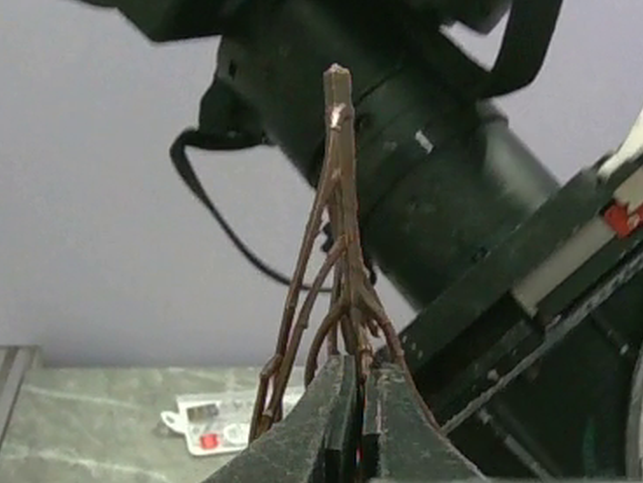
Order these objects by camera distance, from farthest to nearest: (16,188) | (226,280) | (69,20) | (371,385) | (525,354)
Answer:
1. (226,280)
2. (16,188)
3. (69,20)
4. (525,354)
5. (371,385)

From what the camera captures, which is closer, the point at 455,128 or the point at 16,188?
the point at 455,128

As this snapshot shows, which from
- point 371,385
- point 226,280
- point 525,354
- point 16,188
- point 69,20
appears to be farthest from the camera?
point 226,280

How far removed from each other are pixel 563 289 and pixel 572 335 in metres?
0.01

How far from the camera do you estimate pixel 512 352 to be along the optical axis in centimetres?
18.8

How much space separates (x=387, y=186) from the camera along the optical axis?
0.676 ft

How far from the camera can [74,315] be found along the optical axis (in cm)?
71.6

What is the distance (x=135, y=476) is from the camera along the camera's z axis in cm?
57.2

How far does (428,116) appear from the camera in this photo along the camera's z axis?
0.21m

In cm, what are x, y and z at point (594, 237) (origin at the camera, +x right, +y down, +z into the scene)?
(6.6, -0.1, 17.9)

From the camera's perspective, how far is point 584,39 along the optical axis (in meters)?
0.69

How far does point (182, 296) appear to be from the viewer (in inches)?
28.44

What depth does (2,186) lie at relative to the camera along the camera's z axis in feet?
2.16

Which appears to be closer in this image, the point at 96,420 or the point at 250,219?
the point at 96,420

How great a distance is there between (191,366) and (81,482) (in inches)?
7.14

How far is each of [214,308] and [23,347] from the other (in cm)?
17.6

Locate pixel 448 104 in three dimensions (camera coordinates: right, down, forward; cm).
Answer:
(3.5, -3.8, 20.9)

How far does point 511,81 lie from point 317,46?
55 mm

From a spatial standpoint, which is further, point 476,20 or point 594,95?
point 594,95

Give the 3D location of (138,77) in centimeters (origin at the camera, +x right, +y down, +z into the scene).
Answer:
(-14.6, -13.1, 63.8)

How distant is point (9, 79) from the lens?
0.62 m

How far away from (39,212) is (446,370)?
0.55m

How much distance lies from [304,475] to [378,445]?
0.043 feet
